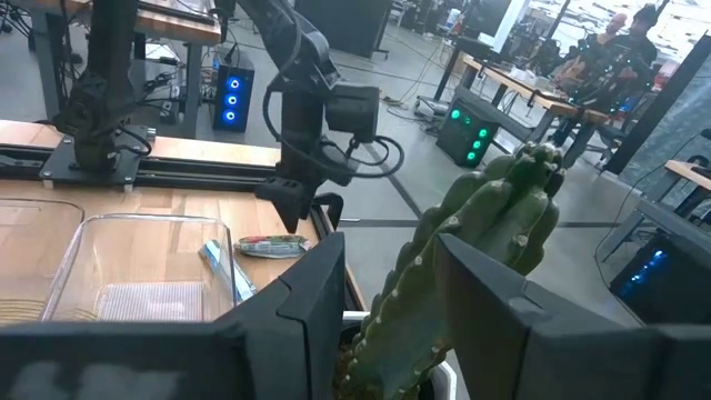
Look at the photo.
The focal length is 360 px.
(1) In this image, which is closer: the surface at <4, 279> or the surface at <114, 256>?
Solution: surface at <4, 279>
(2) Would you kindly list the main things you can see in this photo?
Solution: Robot arm, cactus, clear bins, shiny packets, tables, computers, people.
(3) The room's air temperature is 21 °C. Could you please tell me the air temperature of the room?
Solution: The room's air temperature is 21 °C.
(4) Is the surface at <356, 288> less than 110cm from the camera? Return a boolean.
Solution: True
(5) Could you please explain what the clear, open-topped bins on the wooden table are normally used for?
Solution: They are normally used for holding and sorting small items.
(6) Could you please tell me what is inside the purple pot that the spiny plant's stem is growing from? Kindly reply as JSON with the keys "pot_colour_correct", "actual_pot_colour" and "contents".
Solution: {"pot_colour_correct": false, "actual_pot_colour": "white", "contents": "dark soil"}
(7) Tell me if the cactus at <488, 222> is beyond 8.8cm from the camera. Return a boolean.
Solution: True
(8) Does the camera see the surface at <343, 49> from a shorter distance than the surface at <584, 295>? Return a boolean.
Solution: False
